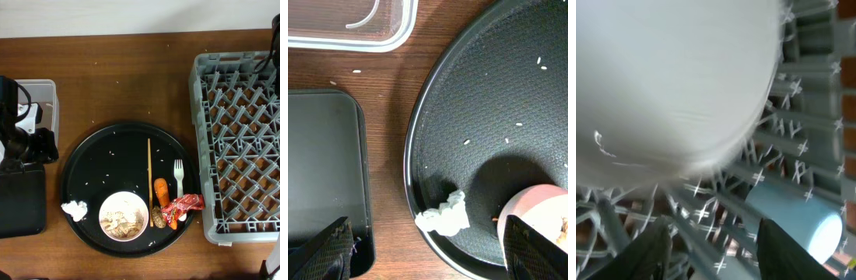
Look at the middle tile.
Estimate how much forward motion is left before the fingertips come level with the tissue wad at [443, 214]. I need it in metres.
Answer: About 0.127 metres, forward only.
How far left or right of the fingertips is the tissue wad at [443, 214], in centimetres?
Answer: That's 1.5 centimetres to the right.
